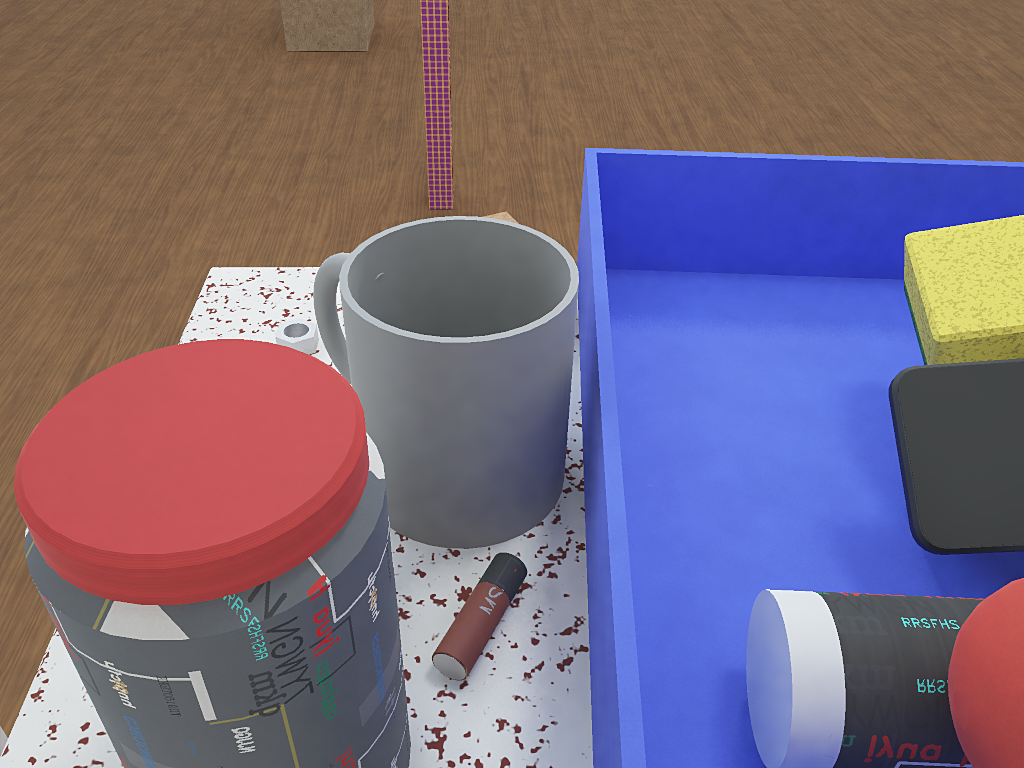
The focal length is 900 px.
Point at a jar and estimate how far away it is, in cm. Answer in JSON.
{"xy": [221, 560], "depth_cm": 17.5}
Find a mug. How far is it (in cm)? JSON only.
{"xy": [458, 396], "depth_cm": 31.2}
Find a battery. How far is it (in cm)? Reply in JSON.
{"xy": [479, 617], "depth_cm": 31.9}
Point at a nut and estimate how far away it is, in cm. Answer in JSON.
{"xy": [298, 335], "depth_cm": 47.0}
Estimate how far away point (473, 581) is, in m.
0.35
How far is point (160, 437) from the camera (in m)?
0.20
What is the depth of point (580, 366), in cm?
45.4
